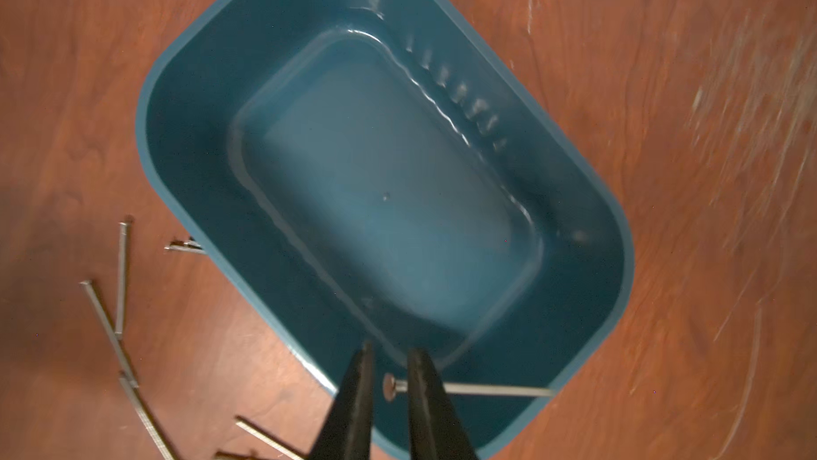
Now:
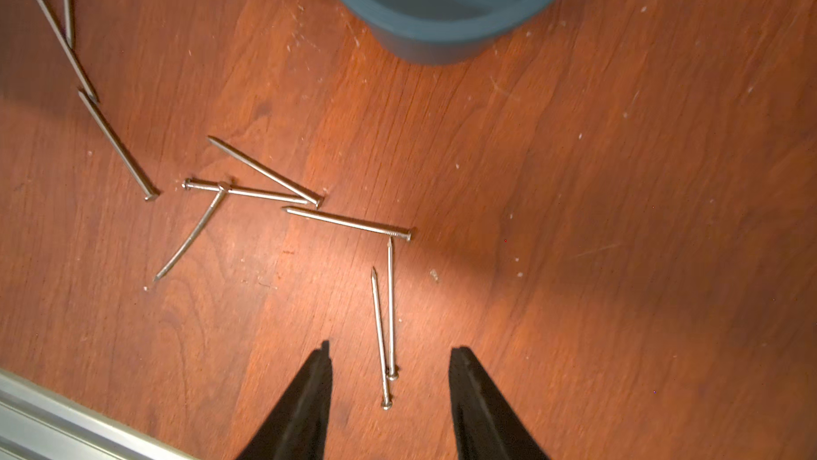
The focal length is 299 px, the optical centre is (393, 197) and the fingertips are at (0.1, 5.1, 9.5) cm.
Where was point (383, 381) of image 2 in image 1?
out of view
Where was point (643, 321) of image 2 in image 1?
out of view
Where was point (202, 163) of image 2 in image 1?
[227, 438]
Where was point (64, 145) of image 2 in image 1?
[98, 419]
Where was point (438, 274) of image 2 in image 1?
out of view
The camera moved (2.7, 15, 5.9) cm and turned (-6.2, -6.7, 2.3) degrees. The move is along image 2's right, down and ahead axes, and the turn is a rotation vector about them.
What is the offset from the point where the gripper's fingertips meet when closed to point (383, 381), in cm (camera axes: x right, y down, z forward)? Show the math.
In image 1: out of view, so can't triangulate
Depth ≈ 17.2 cm
Right of the camera ≈ -0.6 cm
Down from the camera ≈ 9.9 cm
From the fingertips = (right, down, depth) − fingertips = (-0.6, 9.9, 17.2) − (0.1, 5.1, 9.5) = (-0.7, 4.8, 7.7) cm
Would the fingertips close on that exact spot? no
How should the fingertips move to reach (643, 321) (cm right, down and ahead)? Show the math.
In image 1: out of view, so can't triangulate
Depth ≈ 16.2 cm
Right of the camera ≈ 13.6 cm
Down from the camera ≈ 6.3 cm
From the fingertips = (right, down, depth) − fingertips = (13.6, 6.3, 16.2) − (0.1, 5.1, 9.5) = (13.5, 1.2, 6.7) cm
Would the fingertips close on that exact spot? no
